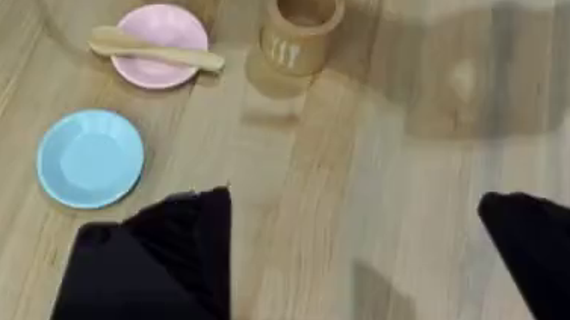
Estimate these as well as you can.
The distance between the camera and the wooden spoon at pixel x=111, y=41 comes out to 44cm.
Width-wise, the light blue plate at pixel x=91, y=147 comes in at 8cm.
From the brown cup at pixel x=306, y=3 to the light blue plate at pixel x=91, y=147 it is 20cm.
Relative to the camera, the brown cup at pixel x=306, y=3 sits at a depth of 43cm.
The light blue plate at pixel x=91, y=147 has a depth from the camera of 42cm.
